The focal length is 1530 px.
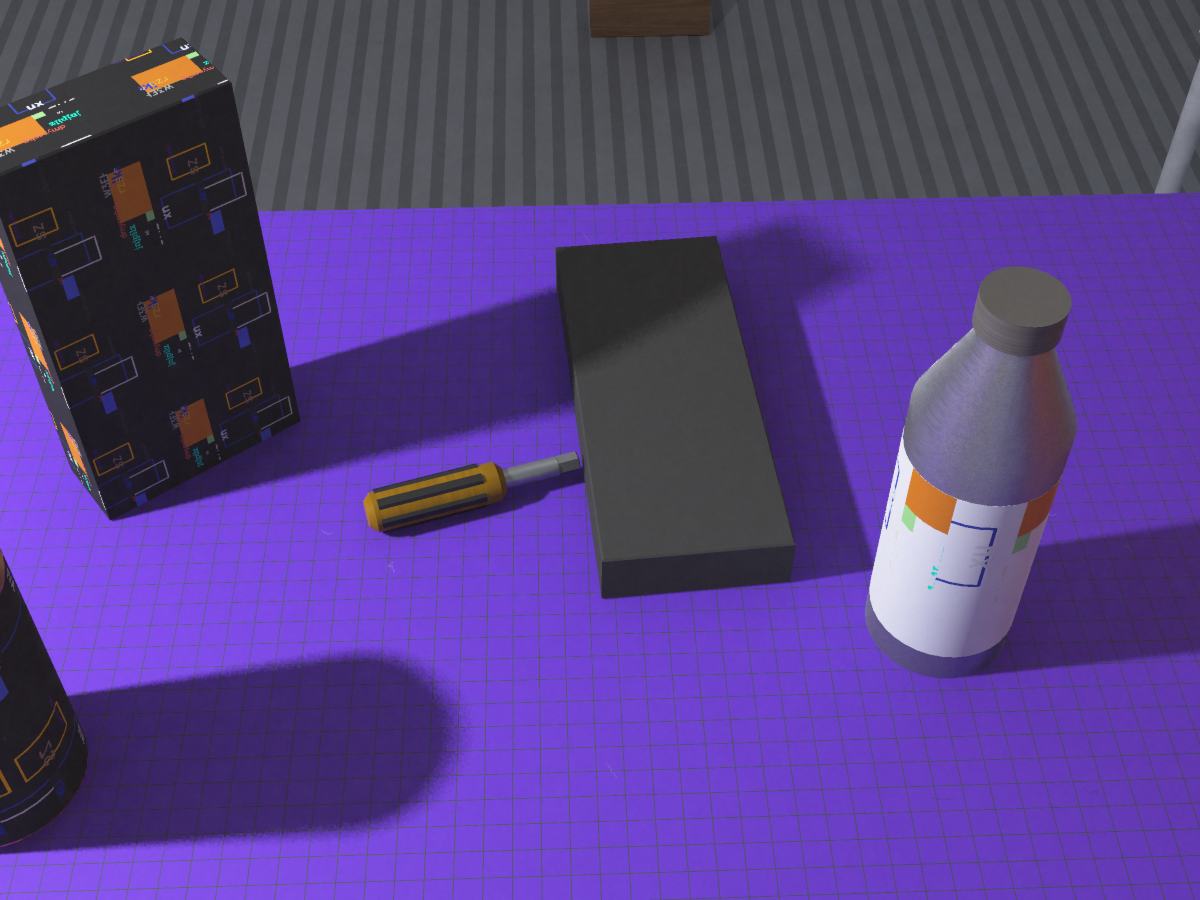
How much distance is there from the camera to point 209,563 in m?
0.657

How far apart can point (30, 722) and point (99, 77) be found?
9.41 inches

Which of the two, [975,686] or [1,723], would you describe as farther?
[975,686]

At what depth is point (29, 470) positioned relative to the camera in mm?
692

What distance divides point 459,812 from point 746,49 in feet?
6.912

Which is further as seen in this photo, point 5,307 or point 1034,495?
point 5,307

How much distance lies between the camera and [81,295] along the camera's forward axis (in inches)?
23.23

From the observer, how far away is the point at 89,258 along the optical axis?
22.93 inches

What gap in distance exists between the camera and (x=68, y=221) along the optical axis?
22.30 inches

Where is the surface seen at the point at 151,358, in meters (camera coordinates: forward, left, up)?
(0.632, 0.185, 0.038)

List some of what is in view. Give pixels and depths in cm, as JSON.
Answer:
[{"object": "bottle", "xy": [974, 482], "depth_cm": 53.3}]

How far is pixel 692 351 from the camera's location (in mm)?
708

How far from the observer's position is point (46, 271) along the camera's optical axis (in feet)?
1.881

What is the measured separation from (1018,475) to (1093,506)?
170mm

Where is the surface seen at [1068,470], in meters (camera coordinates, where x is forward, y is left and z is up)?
(0.694, -0.212, -0.009)

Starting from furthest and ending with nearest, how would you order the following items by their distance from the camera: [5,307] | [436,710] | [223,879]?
[5,307] > [436,710] > [223,879]

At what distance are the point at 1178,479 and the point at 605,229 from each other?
12.25 inches

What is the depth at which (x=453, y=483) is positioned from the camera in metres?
0.663
